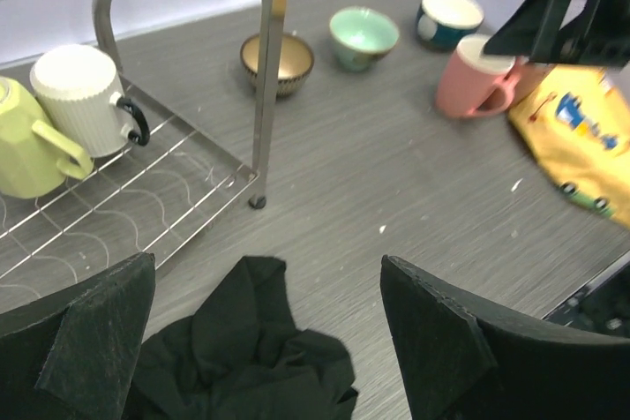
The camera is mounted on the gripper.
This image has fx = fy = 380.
Relative to my fingers, the yellow mug seen at (5, 132) is on my left.
In the gripper's forward direction, the gap from the tips to the yellow mug seen at (5, 132) measures 0.201 m.
The distance from the fingertips to the black cloth seen at (243, 354) is 0.237 m.
The left/right displacement of the white mug seen at (80, 88) relative to the tool tip is 0.195 m to the left.
For the fingertips to be even with the white mug seen at (80, 88), the arm must advance 0.266 m.
